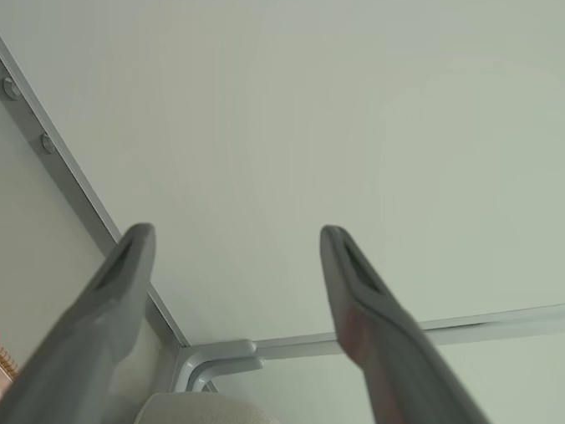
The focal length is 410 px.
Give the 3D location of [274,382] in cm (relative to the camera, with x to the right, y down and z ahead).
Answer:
(-1.9, 43.1, 102.7)

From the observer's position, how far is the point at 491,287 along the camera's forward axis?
811 millimetres

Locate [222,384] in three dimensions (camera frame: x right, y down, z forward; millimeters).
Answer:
(-153, 448, 1039)

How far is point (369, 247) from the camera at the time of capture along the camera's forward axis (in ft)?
2.463

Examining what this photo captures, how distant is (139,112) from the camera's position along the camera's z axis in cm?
60.3

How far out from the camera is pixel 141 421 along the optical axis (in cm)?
62.7

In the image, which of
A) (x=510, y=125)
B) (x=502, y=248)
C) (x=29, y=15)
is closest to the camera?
(x=29, y=15)

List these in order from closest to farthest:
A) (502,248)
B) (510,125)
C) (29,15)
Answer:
1. (29,15)
2. (510,125)
3. (502,248)

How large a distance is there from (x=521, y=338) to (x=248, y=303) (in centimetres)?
55.7

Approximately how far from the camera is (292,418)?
1126mm

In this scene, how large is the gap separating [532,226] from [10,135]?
0.874 m

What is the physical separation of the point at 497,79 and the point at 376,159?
0.604 feet

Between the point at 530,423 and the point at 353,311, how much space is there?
1.250 metres

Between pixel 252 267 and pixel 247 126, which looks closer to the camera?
pixel 247 126

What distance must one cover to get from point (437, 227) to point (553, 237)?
7.40 inches

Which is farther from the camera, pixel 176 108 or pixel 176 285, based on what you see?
pixel 176 285

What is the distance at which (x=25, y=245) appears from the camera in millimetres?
605

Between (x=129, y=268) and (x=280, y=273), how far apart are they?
2.359ft

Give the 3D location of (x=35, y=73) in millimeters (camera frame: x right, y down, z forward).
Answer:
(-368, -210, 564)

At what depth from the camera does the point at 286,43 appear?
0.546 metres

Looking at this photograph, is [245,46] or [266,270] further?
[266,270]

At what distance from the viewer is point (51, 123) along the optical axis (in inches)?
24.14

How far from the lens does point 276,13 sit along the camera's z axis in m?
0.523
